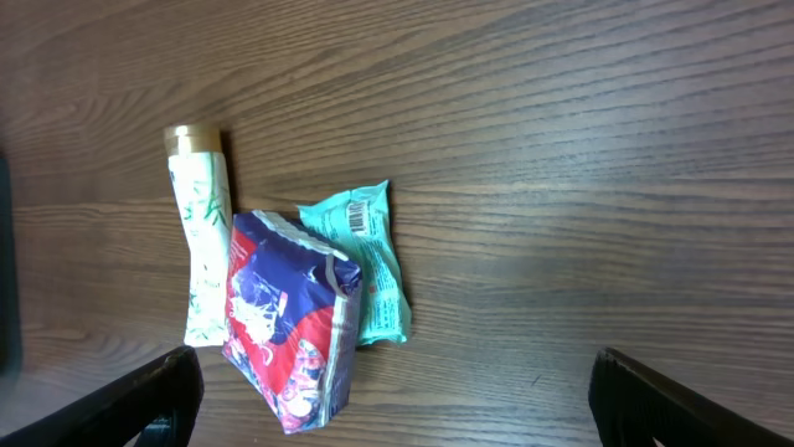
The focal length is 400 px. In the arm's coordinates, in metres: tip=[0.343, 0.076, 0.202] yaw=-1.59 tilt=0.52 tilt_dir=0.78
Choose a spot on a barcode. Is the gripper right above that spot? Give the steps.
Barcode: at (356, 209)
Spot straight below the gripper: (507, 250)
Error right in the picture ≈ -0.110 m
Error up in the picture ≈ 0.028 m
Picture right, in the arm's axes = (cos(yaw), sin(yaw)) = (cos(-1.59), sin(-1.59)) = (-0.019, -1.000)
Picture up, in the arm's axes = (-sin(yaw), cos(yaw)) = (1.000, -0.019)
Move = error right × picture right + error up × picture up = -0.110 × (-0.019, -1.000) + 0.028 × (1.000, -0.019) = (0.030, 0.109) m
New position = tip + move = (0.343, 0.076) + (0.030, 0.109) = (0.373, 0.185) m
Length of the move = √(0.030² + 0.109²) = 0.113 m
Lined up (within 0.02 m)? 0.113 ≥ 0.02, so no
